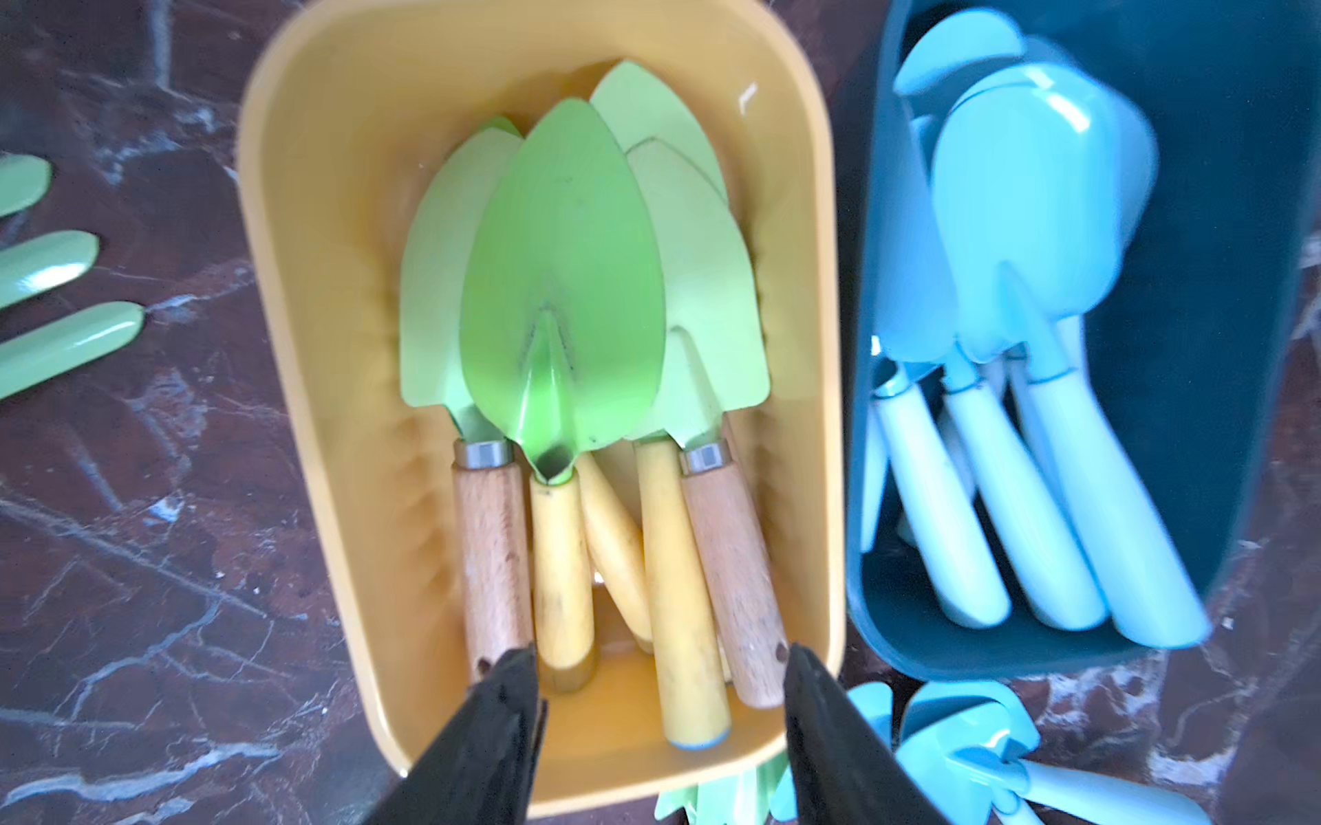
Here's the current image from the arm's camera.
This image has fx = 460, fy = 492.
(1) Width of the light wooden handle at (x=694, y=702) please. Answer in cm. Roughly is fine.
Solution: 2
(2) What's the range from the camera to the yellow box at (x=378, y=81)? Answer in cm. Roughly is fine.
Solution: 14
